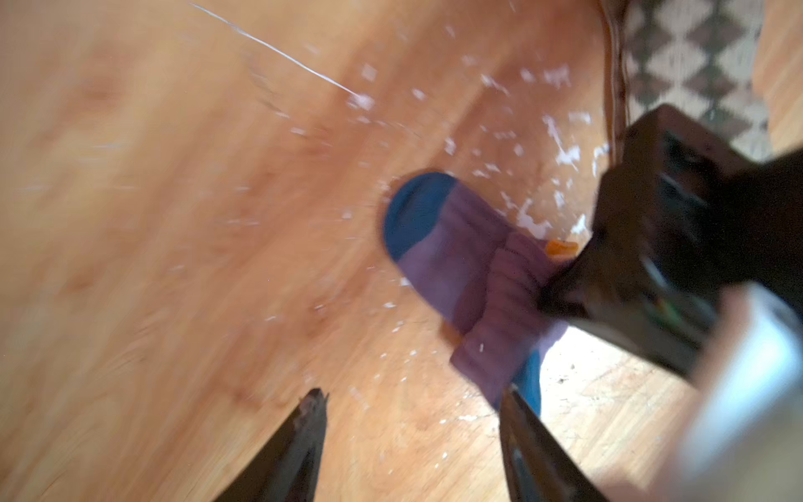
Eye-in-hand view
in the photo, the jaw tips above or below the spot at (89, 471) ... Above
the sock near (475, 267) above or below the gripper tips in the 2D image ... Above
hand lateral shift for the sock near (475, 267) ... Right by 5cm
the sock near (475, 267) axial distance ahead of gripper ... 11cm
